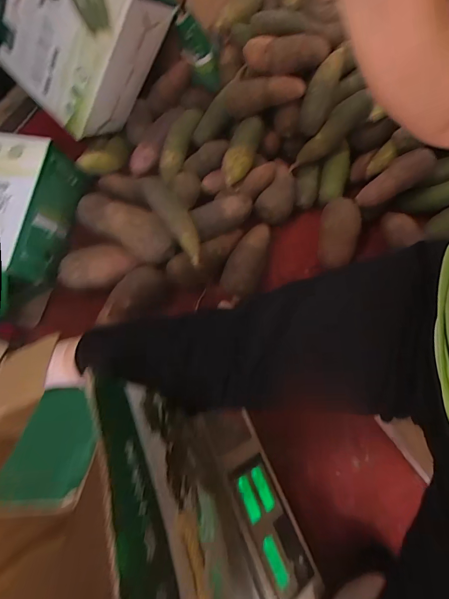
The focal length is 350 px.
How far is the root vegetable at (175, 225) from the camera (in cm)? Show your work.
Edges: (141, 180), (200, 260)
Real size ~ 20.3 cm
Size in pixels = sqrt((200 - 141)**2 + (260 - 180)**2) = 99 px
Distance from the camera = focal length * real size / size in pixels = 350 * 20.3 / 99 = 71.8 cm
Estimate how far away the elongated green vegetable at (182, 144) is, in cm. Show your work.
Edges: (193, 108), (165, 181)
Real size ~ 18.4 cm
Size in pixels = sqrt((193 - 165)**2 + (181 - 108)**2) = 78 px
Distance from the camera = focal length * real size / size in pixels = 350 * 18.4 / 78 = 82.6 cm
